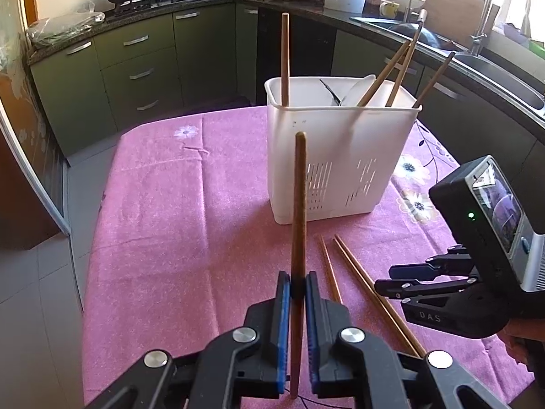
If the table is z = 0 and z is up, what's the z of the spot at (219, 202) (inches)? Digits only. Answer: 0.0
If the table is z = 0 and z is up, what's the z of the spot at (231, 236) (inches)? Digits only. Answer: 0.0
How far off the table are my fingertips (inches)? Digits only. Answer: 5.6
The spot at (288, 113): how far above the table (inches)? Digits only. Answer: 6.0
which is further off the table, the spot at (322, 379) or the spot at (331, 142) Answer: spot at (322, 379)
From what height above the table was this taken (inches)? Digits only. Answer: 10.4
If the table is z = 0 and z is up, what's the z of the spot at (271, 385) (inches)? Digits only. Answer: 7.2
